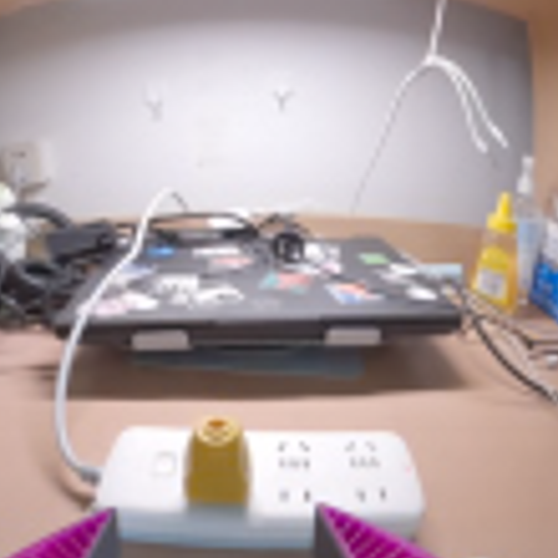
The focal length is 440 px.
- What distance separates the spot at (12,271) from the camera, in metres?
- Around 0.433 m.
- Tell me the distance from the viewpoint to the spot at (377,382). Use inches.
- Around 14.6 in.
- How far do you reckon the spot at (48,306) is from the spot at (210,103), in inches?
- Around 18.6 in.
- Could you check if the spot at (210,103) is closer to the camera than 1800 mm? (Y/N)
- Y.
